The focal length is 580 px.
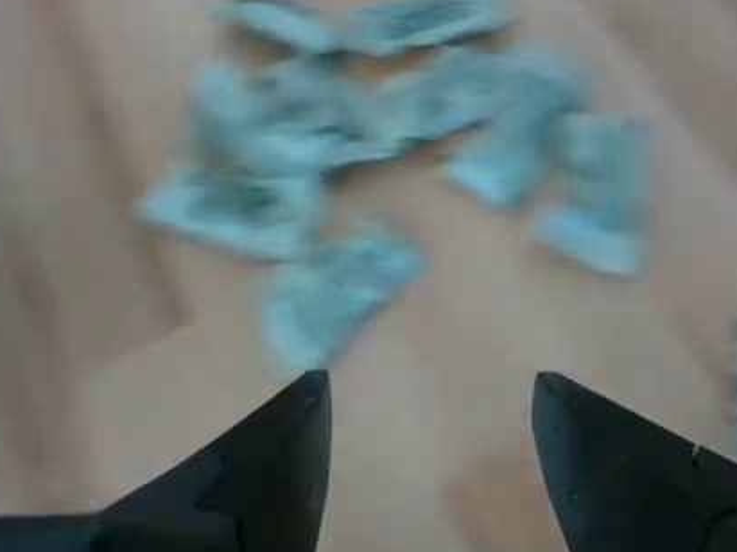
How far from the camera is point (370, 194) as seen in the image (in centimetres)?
19.5

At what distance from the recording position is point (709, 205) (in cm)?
18.6

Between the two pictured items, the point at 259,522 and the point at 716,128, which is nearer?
the point at 259,522

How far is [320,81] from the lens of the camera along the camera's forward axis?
204 millimetres

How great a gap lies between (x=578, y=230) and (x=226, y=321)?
0.112m

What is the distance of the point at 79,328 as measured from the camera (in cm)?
18.6

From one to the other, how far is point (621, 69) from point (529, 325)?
4.06 inches

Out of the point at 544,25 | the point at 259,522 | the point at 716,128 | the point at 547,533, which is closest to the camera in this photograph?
the point at 259,522

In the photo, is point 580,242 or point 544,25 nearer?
point 580,242

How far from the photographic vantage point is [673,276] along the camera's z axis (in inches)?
6.99

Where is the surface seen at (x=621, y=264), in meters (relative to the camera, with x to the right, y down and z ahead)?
(0.076, -0.003, 0.174)

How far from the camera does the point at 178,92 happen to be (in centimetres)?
21.8

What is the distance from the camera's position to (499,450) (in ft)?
0.533

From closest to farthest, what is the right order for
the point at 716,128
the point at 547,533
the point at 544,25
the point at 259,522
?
the point at 259,522
the point at 547,533
the point at 716,128
the point at 544,25

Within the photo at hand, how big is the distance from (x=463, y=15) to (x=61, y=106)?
15.2cm

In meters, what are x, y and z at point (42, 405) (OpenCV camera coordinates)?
(-0.100, 0.040, 0.178)

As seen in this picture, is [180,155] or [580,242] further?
[180,155]

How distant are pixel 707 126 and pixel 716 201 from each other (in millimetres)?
29

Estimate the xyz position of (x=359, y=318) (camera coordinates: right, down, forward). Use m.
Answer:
(-0.003, 0.013, 0.180)

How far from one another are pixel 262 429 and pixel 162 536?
3.8 cm

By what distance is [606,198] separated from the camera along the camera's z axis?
7.10 inches

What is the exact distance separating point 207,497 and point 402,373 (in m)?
0.115

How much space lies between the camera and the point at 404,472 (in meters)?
0.162
